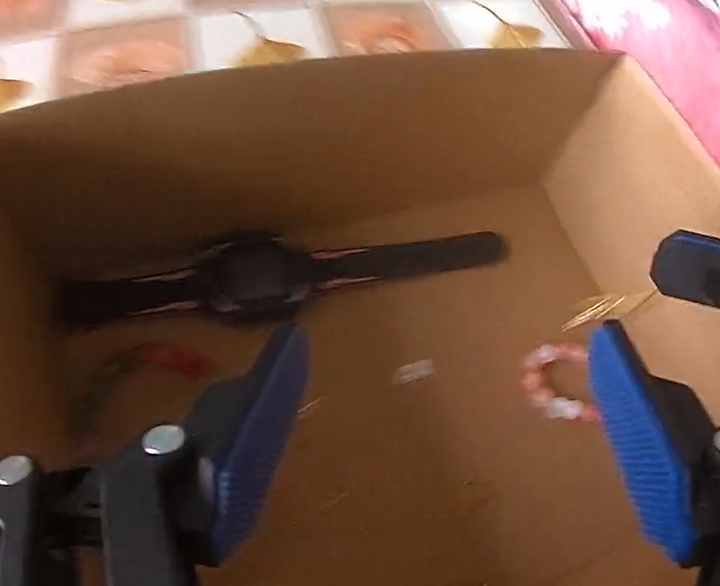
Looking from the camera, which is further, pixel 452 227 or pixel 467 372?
pixel 452 227

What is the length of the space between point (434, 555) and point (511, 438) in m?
0.068

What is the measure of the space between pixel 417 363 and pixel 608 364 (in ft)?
0.531

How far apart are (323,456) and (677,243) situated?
0.165m

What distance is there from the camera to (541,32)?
384mm

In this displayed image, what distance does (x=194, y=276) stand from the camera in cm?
24.9

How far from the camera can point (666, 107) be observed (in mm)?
214

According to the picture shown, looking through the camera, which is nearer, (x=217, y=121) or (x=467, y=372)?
(x=217, y=121)

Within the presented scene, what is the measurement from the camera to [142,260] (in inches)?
9.77

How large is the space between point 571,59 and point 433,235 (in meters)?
0.117

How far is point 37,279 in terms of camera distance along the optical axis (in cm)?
21.9

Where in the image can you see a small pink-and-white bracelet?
(553, 385)

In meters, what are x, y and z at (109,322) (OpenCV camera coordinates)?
(-0.116, 0.017, 0.237)

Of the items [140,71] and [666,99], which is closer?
[666,99]

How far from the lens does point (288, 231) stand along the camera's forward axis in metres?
0.271

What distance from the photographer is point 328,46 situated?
35.1 cm

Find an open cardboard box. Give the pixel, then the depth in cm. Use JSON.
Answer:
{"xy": [281, 153], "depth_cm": 21.9}

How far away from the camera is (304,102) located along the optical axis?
0.198 m

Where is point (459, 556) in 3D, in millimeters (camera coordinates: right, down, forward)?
(39, 119, 222)
